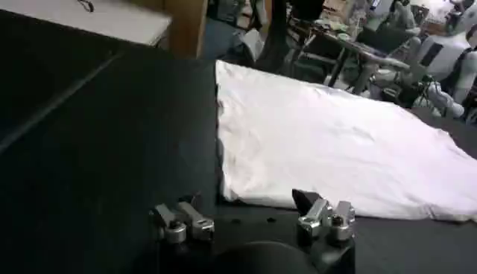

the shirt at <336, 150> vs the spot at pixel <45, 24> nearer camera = shirt at <336, 150>
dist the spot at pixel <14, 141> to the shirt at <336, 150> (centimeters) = 45.8
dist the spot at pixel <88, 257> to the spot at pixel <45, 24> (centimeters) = 57.6
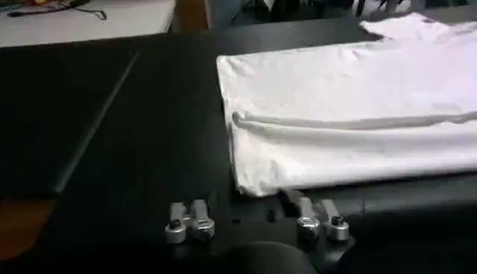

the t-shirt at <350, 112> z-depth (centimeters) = 35.3
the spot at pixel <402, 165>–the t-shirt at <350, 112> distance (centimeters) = 10.8
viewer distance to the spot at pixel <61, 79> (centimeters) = 50.3
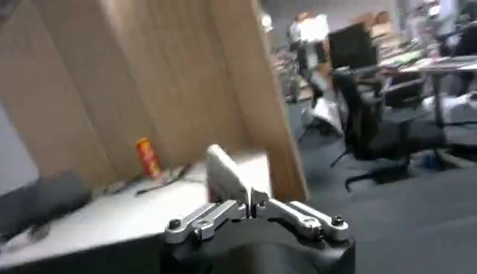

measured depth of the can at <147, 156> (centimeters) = 126.2
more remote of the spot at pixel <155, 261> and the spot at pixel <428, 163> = spot at pixel <428, 163>
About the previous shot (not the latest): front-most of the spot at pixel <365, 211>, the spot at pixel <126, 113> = spot at pixel <365, 211>
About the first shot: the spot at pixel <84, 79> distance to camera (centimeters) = 40.3
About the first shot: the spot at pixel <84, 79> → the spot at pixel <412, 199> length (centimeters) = 55.4
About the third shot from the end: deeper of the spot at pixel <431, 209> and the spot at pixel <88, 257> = spot at pixel <431, 209>
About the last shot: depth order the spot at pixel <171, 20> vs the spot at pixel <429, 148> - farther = spot at pixel <429, 148>
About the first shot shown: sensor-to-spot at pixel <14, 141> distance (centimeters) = 26.0
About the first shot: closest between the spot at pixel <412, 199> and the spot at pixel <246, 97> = spot at pixel <412, 199>
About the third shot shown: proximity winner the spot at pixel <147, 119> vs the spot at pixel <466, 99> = spot at pixel <147, 119>
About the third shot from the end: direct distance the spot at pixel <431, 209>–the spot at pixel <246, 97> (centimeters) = 37.2
